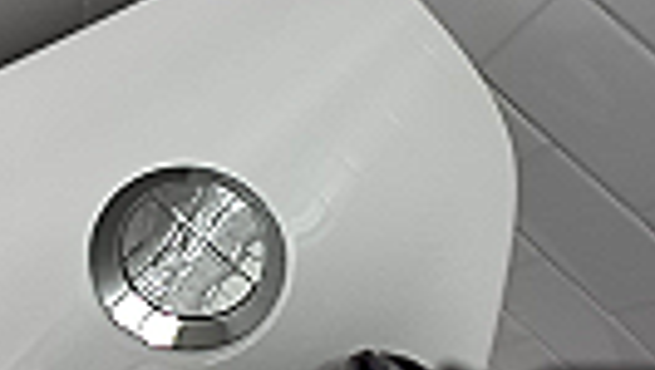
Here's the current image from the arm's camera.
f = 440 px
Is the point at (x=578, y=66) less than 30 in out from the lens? yes
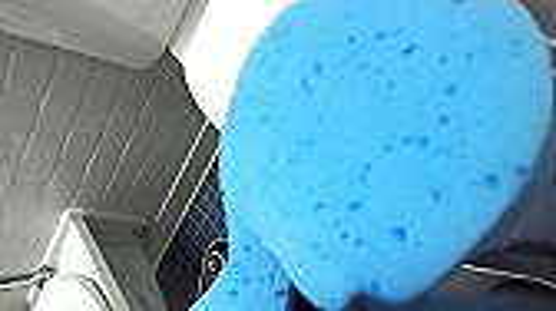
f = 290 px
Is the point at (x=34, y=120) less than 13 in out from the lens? no
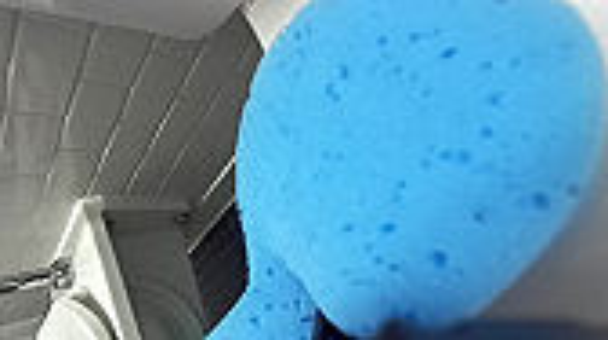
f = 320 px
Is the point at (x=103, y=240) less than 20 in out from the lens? no
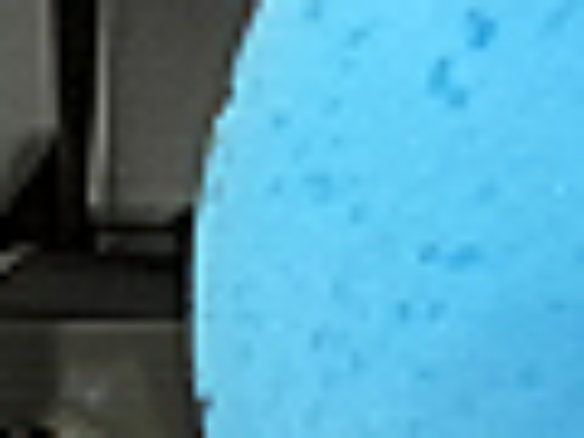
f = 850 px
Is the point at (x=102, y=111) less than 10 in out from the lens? no
